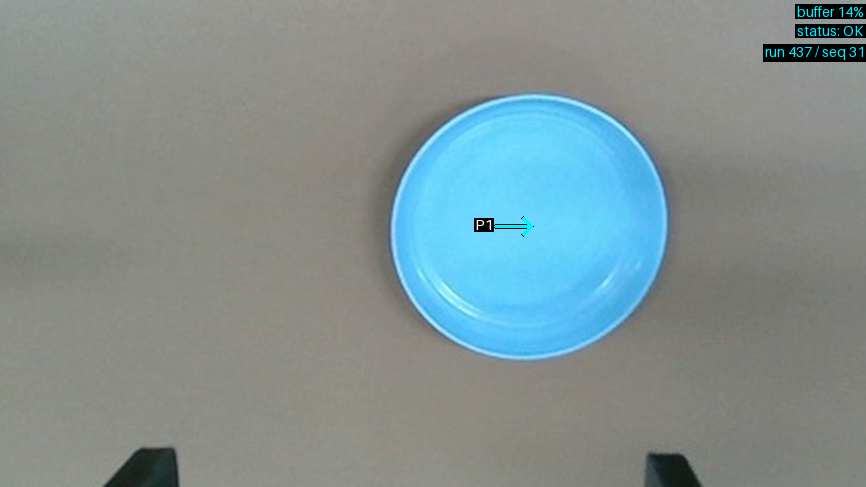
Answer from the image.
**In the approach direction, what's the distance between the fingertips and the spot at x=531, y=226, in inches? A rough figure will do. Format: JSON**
{"answer_in": 16}

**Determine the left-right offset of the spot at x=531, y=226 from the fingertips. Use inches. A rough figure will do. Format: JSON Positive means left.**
{"left_in": -2}

